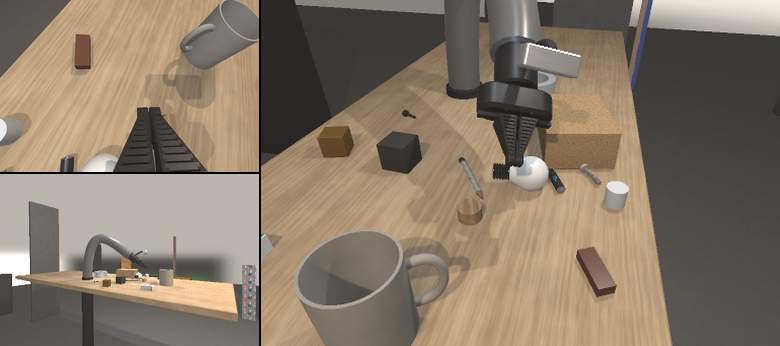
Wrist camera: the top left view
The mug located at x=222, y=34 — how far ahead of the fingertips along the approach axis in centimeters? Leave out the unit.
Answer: 11
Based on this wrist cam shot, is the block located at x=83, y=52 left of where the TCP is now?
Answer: Yes.
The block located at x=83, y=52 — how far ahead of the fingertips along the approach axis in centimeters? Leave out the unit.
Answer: 12
